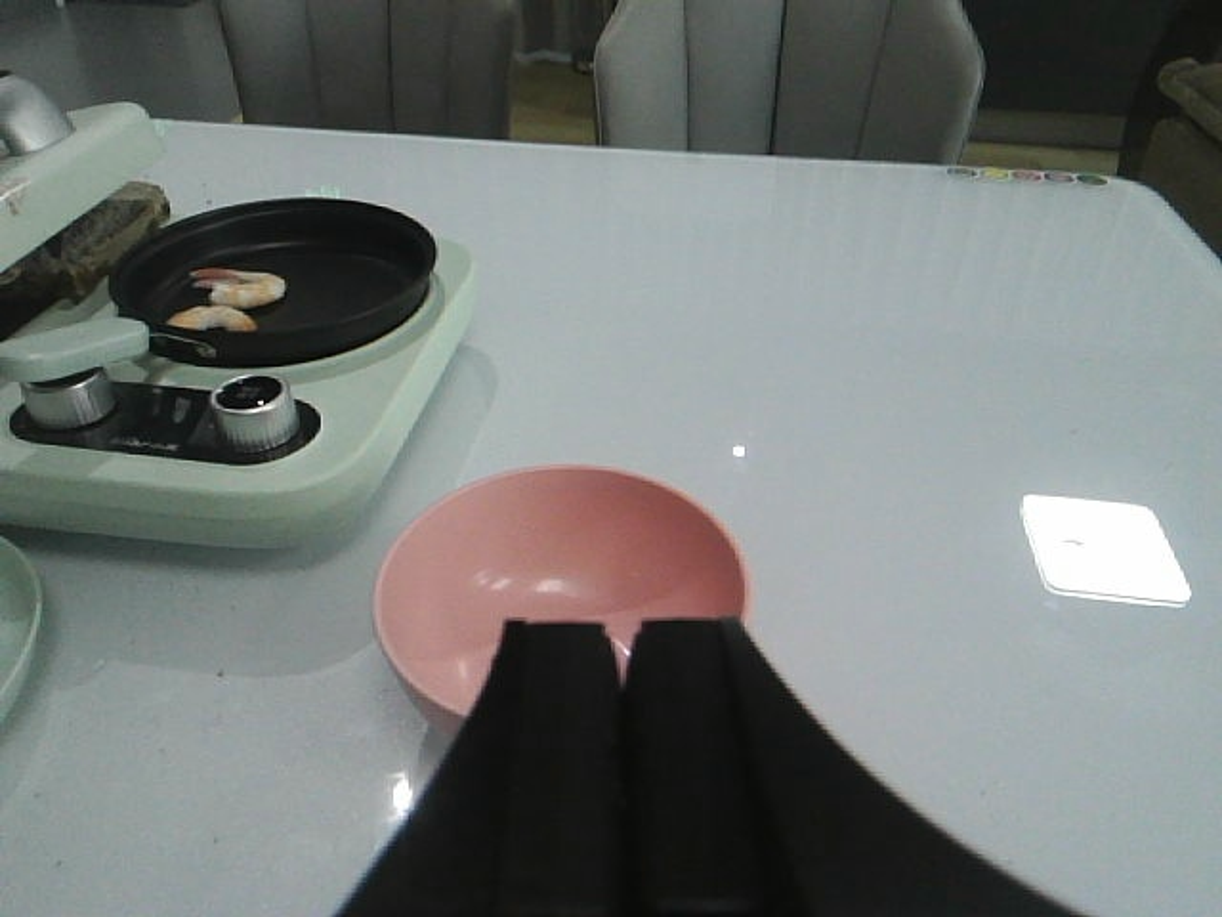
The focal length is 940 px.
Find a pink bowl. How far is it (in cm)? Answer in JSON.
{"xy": [566, 543], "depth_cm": 38.7}
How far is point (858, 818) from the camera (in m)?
0.074
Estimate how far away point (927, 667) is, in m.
0.383
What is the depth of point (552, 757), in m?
0.086
